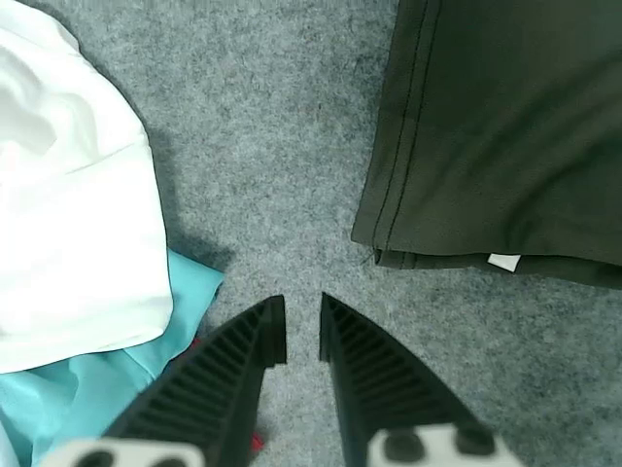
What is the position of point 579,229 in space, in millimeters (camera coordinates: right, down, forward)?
(128, -3, 209)

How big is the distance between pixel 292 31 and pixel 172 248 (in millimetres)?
124

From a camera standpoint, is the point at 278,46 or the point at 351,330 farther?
the point at 278,46

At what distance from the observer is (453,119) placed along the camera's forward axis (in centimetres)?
20.9

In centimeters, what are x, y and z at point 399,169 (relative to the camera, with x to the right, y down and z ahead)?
(4.4, -3.1, 21.4)

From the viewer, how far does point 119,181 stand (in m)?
0.21

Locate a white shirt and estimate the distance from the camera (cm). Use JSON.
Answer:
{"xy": [68, 195], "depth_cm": 20.3}

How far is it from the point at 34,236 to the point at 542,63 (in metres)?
0.25

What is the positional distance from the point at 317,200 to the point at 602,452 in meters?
0.21

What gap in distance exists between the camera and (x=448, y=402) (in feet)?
0.29

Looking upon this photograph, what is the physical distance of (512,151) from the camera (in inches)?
8.24

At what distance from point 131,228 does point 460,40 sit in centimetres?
17.7

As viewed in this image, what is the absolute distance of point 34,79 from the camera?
0.678 ft

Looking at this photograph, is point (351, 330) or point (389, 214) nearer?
point (351, 330)

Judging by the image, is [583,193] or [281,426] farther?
[281,426]

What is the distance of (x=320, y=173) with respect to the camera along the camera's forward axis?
8.75 inches

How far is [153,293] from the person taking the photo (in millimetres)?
212

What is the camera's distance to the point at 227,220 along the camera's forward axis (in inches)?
8.99
